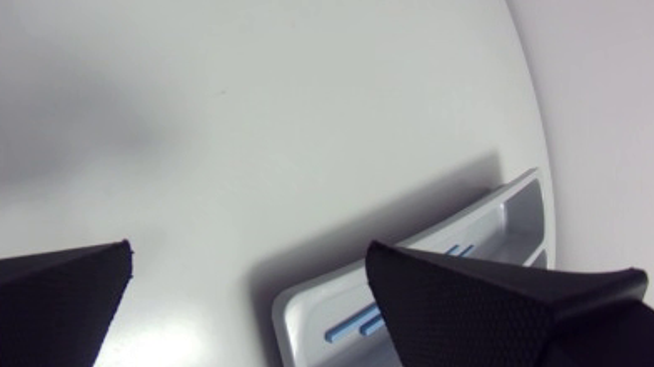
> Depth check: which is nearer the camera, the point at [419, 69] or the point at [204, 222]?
The point at [204, 222] is closest.
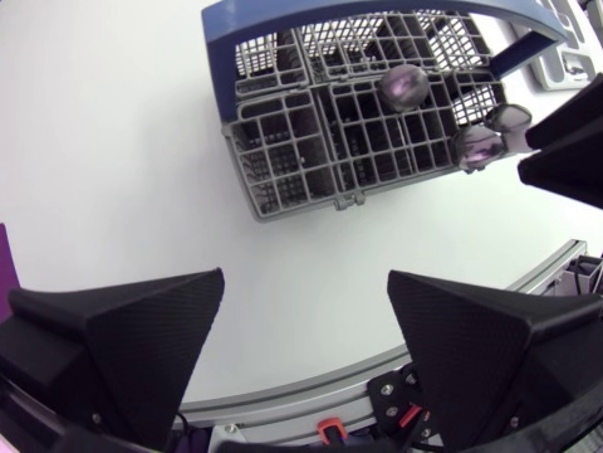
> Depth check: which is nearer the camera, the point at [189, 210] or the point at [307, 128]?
The point at [307, 128] is closest.
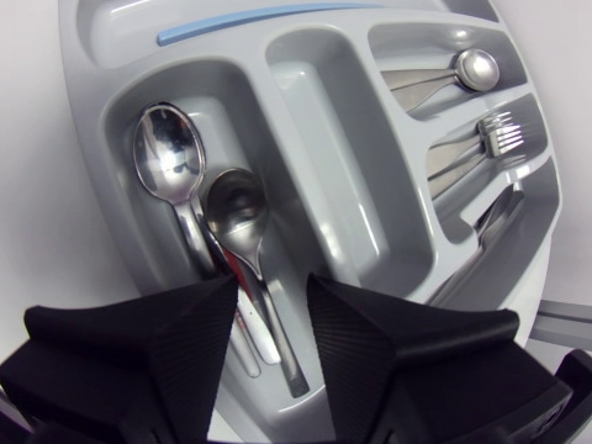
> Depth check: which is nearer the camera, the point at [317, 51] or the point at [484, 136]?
The point at [317, 51] is closest.
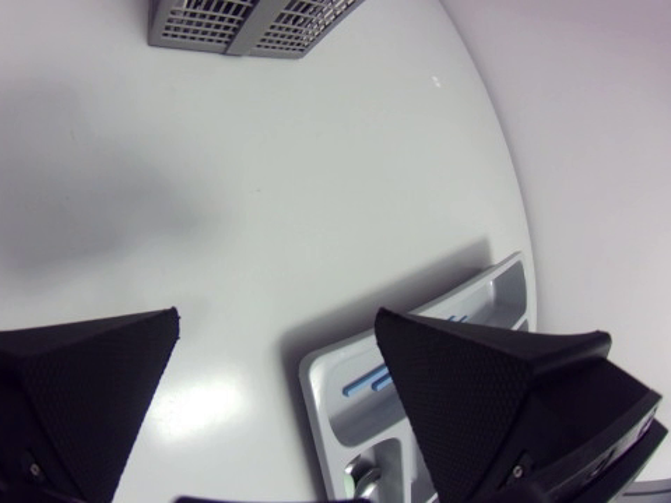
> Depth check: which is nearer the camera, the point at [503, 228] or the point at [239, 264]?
The point at [239, 264] is closest.
